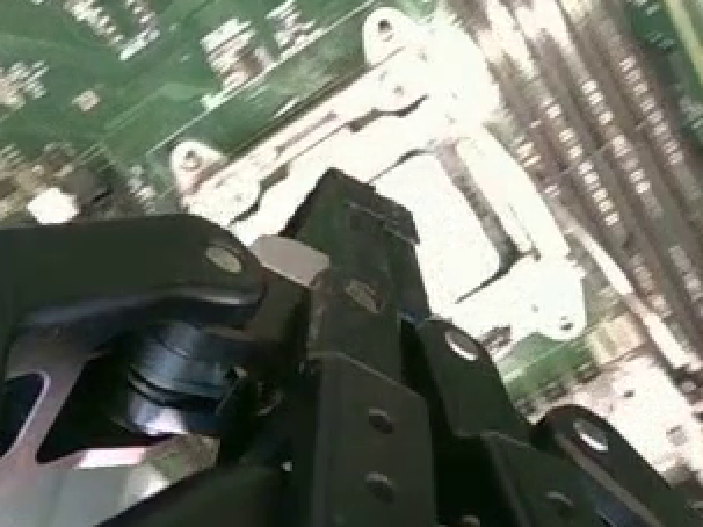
Please tell me the depth of the point at (627, 509) as seen from the camera. Answer in centimetres.
=> 11.3 centimetres.
Camera distance of the point at (516, 319)? Answer in centimetres.
=> 24.9 centimetres.
Estimate how far from the lens the point at (149, 77) is. Answer in centimetres.
=> 21.9 centimetres.
Taking depth into account, what's the distance between the point at (270, 135) and the point at (516, 319)? Answer in centimetres.
=> 8.2 centimetres.
Tell me if the point at (270, 135) is farther away than the point at (476, 484).
=> Yep.
camera to the point at (458, 94) distance pls
Answer in centimetres.
=> 22.5 centimetres.
From where this photo was taken, how far away is the point at (697, 395)? Answer in centimetres.
=> 25.8 centimetres.
